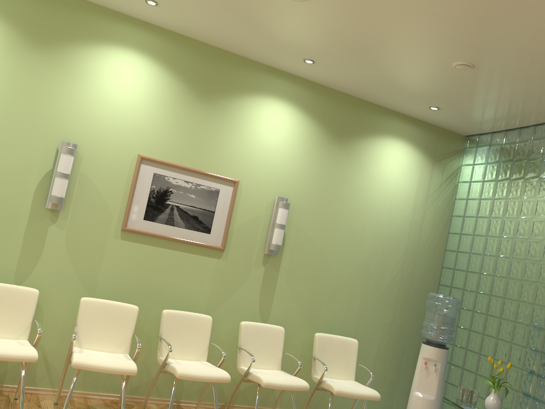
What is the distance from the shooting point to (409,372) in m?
6.43

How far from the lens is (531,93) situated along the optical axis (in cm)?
495

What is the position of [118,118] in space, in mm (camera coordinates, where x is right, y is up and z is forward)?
(-1354, 759, 5011)

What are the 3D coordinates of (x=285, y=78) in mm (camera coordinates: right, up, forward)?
(128, 1256, 5706)

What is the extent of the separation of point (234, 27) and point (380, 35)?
124 cm

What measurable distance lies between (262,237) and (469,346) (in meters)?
2.44

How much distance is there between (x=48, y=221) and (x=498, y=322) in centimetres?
431

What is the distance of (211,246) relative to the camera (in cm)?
537

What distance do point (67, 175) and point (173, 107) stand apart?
3.78 ft

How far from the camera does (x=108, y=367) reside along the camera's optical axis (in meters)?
4.24

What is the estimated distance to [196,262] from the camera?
210 inches

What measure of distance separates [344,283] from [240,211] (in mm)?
1417

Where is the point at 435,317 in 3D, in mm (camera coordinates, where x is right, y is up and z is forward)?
(1540, -1074, 5463)

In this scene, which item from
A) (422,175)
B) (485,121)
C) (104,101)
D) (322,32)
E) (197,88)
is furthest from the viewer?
(422,175)

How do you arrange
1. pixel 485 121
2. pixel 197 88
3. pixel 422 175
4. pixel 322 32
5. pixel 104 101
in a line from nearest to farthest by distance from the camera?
pixel 322 32
pixel 104 101
pixel 197 88
pixel 485 121
pixel 422 175

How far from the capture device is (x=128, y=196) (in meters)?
5.06

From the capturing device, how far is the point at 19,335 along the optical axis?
4.47 meters

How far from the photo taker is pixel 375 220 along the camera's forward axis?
6200mm

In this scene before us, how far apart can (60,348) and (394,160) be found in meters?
3.86

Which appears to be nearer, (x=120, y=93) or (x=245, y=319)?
(x=120, y=93)

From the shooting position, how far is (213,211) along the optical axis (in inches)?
213

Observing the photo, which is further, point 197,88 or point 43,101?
point 197,88

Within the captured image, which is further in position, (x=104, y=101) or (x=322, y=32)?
(x=104, y=101)
